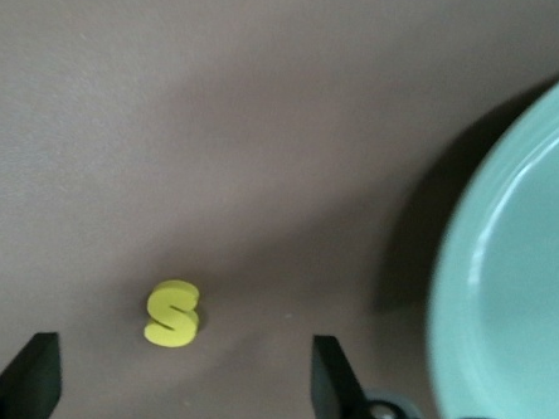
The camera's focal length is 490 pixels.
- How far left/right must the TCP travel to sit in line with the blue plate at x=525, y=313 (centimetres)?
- 12.6 cm right.
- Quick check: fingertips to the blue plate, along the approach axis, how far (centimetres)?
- It's 1.8 cm.
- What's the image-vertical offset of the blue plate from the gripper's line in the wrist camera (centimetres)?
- About 0.5 cm up.
